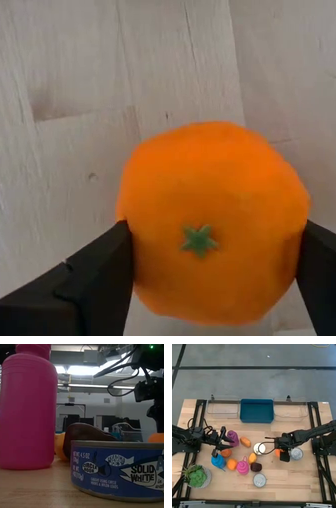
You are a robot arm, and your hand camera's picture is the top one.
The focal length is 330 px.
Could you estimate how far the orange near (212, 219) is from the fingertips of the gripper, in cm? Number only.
1.9

